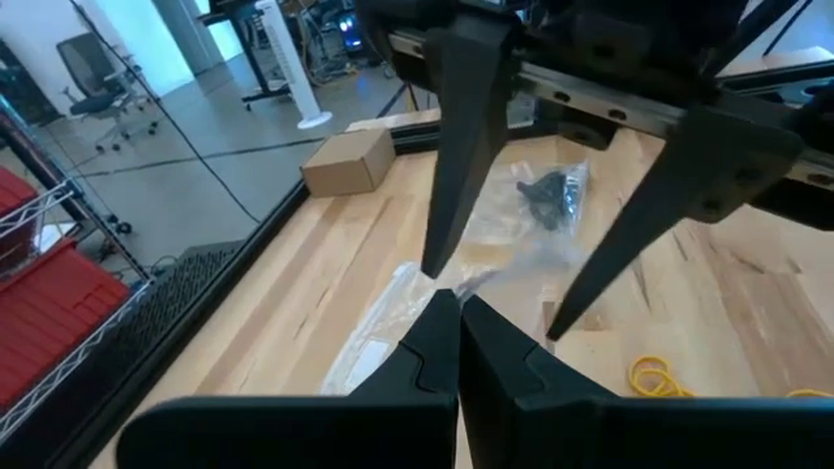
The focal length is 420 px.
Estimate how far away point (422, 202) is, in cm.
53.8
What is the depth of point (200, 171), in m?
3.220
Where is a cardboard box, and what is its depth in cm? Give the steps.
Position in the image: (345, 170)
Endpoints: (301, 171), (394, 156)
Span in the image = sqrt((394 - 301)^2 + (171 - 156)^2) = 94 px
Actual span ≈ 13.9 cm
Distance from the camera = focal length * actual span / span in the image = 420 * 13.9 / 94 = 62.1 cm
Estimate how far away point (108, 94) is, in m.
3.857
